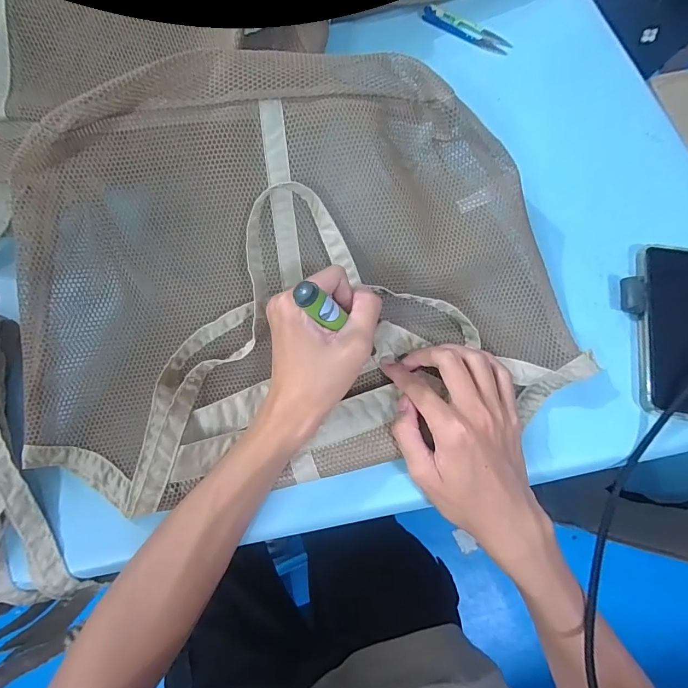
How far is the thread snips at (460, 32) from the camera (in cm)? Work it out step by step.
Opposite edges: (422, 10), (507, 49)
Real size ≈ 11.8 cm
Size in the image = √((507 − 422)² + (49 − 10)²) = 94 px
Focal length ≈ 390 px
Depth = focal length × real size ÷ size in the image = 390 × 11.8 ÷ 94 = 49.0 cm
